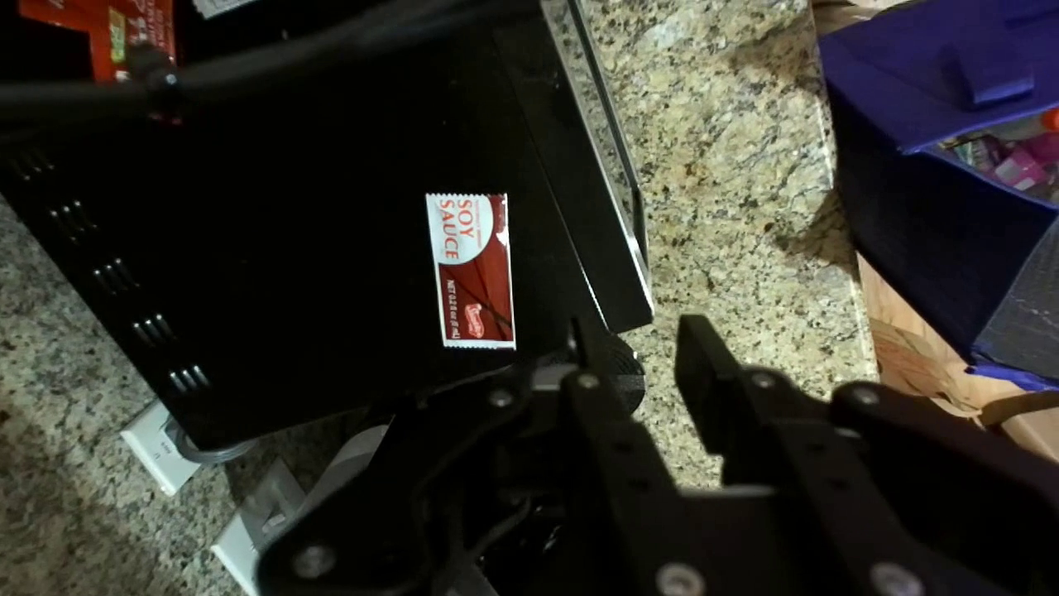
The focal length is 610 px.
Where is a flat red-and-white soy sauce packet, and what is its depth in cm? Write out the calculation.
Pixel: (476, 294)
Endpoints: (436, 273), (510, 269)
Span in pixels = √((510 − 436)² + (273 − 269)²) = 74 px
Physical span ≈ 4.3 cm
Depth = focal length × physical span ÷ span in pixels = 610 × 4.3 ÷ 74 = 35.4 cm
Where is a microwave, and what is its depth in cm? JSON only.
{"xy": [330, 190], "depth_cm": 33.1}
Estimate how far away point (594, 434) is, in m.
0.099
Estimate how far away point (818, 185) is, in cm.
58.3
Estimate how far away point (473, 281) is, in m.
0.343
